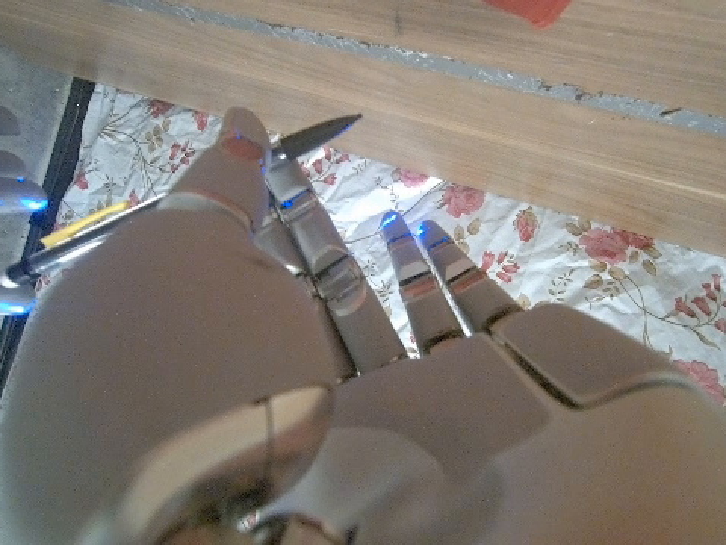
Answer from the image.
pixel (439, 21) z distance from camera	22 centimeters
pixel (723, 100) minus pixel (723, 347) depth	-21 centimeters
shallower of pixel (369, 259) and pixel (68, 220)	pixel (369, 259)
